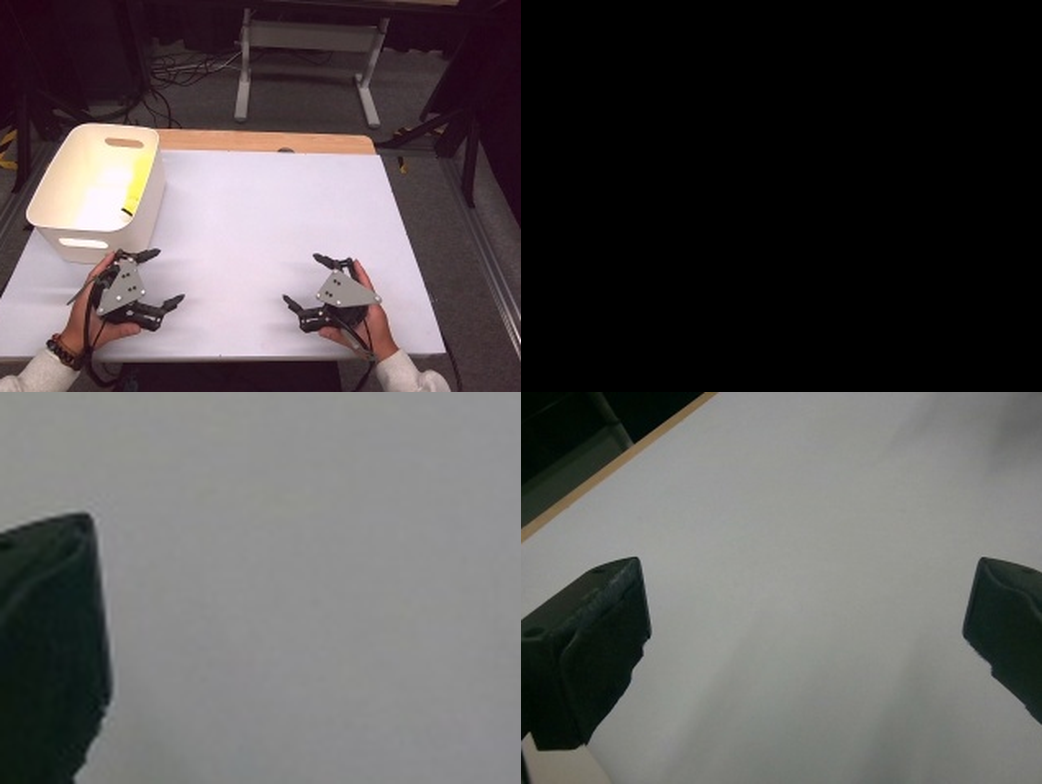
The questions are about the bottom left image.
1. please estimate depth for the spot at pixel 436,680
0.175 meters
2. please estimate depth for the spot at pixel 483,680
0.177 meters
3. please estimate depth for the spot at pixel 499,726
0.170 meters
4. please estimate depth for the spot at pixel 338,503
0.203 meters
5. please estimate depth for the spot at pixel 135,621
0.172 meters
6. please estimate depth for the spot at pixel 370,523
0.201 meters
